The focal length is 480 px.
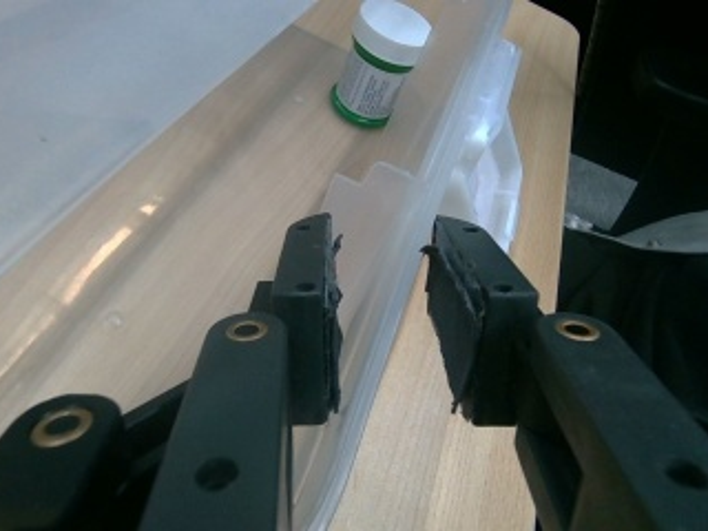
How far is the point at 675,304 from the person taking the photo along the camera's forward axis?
29.6cm

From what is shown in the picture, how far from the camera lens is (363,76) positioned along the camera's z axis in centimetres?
25.3

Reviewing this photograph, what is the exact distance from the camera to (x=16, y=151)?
0.197m

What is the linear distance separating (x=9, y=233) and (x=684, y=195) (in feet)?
1.588

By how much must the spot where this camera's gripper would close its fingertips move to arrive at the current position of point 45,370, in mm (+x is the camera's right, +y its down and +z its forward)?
(-104, 39, 47)

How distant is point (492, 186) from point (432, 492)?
11.4 cm

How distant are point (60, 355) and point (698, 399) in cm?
28.5

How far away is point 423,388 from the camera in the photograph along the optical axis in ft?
0.637

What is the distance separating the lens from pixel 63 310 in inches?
6.61

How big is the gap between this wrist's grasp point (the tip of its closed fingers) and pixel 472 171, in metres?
0.041

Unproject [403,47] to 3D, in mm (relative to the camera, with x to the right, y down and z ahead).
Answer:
(24, -107, 235)

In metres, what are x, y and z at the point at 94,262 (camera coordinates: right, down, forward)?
(-0.099, -0.001, 0.181)

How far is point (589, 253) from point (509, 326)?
1.139ft

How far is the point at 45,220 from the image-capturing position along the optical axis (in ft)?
0.606

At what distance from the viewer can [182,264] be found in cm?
19.2

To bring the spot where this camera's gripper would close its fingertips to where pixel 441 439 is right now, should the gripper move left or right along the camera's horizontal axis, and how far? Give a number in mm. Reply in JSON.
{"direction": "right", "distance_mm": 30}

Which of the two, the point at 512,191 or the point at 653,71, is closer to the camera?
the point at 512,191

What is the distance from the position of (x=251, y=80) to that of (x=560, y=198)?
0.650ft

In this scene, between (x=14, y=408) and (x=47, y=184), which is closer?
(x=14, y=408)

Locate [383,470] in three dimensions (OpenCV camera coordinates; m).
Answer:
(0.011, 0.073, 0.171)

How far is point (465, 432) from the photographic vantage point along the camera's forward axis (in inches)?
7.42

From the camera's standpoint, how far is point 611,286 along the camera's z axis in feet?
1.117

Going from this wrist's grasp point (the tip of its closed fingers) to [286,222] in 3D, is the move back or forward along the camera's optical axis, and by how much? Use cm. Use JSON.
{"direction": "forward", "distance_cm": 11.3}

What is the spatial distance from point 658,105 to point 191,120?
35.1 centimetres

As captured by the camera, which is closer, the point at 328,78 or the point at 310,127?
the point at 310,127

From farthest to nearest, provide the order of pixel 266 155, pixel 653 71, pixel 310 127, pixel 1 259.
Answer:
pixel 653 71 → pixel 310 127 → pixel 266 155 → pixel 1 259

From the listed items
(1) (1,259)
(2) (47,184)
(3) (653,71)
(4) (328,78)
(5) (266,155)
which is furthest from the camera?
(3) (653,71)
